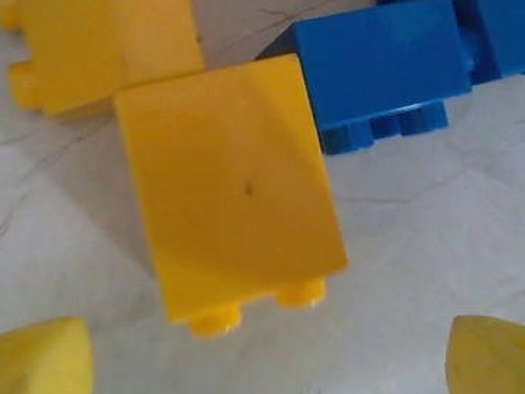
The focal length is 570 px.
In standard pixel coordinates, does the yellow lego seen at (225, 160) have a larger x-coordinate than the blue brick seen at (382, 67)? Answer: No
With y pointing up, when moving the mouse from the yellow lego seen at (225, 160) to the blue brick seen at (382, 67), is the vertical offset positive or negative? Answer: Positive
